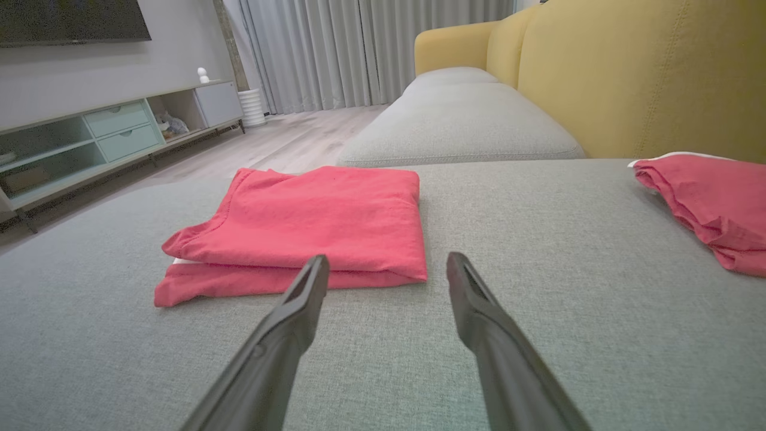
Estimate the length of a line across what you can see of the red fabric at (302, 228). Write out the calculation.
Physical size: about 20.9 cm
Edge pixels: (166, 241), (419, 218)
Size in the image = sqrt((419 - 166)^2 + (241 - 218)^2) = 254 px
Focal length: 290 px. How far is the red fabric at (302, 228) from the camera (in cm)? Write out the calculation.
Depth = focal length * physical size / size in the image = 290 * 20.9 / 254 = 23.9 cm
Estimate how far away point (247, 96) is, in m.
3.048
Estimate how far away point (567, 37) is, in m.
0.797
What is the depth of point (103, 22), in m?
1.876
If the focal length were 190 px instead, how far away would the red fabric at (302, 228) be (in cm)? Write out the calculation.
Depth = focal length * physical size / size in the image = 190 * 20.9 / 254 = 15.6 cm
